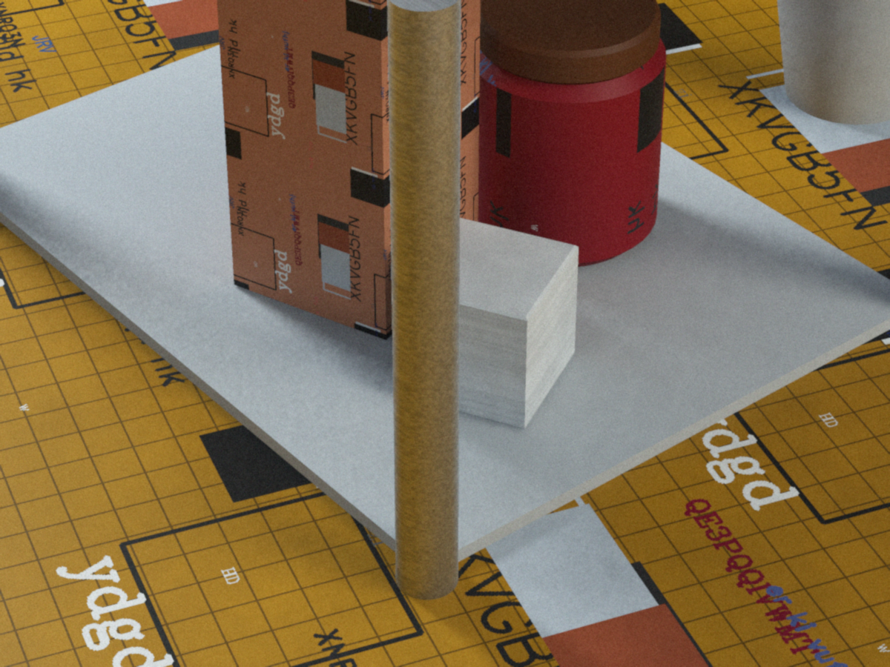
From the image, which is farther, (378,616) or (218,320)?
(218,320)

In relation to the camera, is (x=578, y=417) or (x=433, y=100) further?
(x=578, y=417)

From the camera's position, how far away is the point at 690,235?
1.029 m

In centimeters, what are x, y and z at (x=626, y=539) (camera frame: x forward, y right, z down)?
(88.5, 6.4, 7.3)

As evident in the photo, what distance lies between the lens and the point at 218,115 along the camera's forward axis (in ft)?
3.625

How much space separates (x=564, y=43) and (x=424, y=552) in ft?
0.722

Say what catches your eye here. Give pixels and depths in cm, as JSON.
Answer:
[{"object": "jar", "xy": [571, 121], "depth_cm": 96.3}]

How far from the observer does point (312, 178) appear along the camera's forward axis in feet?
3.101

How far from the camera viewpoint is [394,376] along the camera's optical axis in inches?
31.94

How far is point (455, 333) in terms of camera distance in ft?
2.622

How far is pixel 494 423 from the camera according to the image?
36.57 inches

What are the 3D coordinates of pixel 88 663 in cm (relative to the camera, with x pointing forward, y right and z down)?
(83.4, -11.9, 11.0)

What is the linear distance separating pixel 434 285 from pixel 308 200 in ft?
0.593

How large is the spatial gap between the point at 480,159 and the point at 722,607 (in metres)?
0.229

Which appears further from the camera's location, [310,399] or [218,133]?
[218,133]

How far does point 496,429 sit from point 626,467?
0.050 meters

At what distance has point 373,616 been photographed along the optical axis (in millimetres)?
853

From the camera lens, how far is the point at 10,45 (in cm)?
116.6
